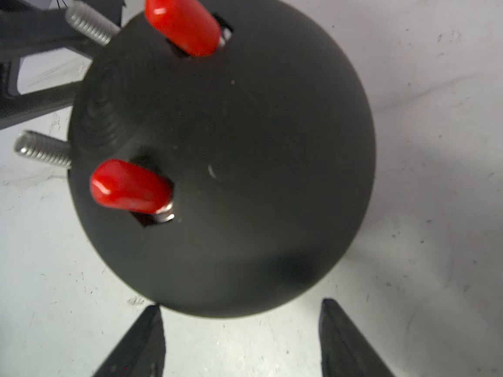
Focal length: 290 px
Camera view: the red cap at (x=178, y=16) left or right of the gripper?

left

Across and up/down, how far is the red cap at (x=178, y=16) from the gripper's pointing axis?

15 millimeters left, 83 millimeters up

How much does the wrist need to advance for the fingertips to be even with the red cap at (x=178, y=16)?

approx. 15 millimeters

